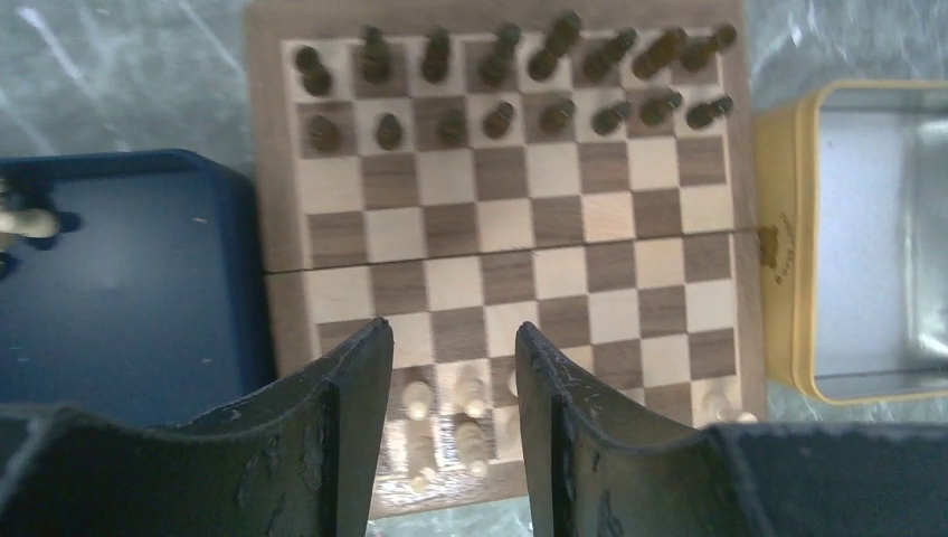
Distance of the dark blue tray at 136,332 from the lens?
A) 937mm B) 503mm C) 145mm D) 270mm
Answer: D)
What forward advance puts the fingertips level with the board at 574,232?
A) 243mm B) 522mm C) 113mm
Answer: C)
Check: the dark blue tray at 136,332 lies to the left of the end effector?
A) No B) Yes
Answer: B)
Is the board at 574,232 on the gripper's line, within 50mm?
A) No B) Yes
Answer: A)
